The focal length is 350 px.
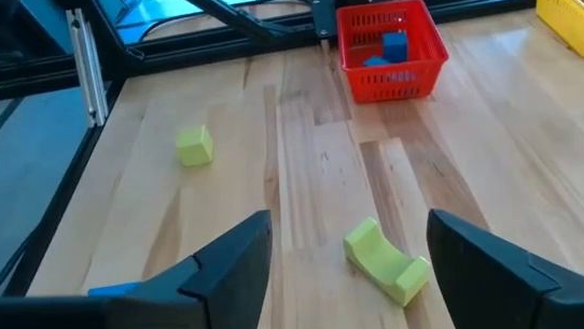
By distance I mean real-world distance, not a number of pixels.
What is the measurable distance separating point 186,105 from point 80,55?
149 mm

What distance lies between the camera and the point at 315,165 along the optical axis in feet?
1.19

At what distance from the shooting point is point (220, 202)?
35.2cm

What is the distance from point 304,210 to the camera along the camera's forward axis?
0.33 meters

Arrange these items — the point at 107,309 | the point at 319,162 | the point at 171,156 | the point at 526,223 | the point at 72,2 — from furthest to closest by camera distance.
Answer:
the point at 72,2
the point at 171,156
the point at 319,162
the point at 526,223
the point at 107,309

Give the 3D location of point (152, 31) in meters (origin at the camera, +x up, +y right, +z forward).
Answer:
(0.237, -0.248, 0.643)

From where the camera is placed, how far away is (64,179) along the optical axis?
16.25 inches

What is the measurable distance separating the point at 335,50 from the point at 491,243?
1.537 feet

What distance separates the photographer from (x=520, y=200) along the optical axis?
0.29m

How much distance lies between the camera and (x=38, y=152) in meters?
0.46

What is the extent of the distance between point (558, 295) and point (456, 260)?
29 mm

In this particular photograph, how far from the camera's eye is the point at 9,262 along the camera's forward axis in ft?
1.13

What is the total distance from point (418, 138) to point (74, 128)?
0.43 m

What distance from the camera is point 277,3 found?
2.119 feet

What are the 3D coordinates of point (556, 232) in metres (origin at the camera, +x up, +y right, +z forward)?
(-0.055, 0.215, 0.265)

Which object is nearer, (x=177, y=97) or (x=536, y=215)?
(x=536, y=215)

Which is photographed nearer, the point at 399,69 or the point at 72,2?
the point at 399,69
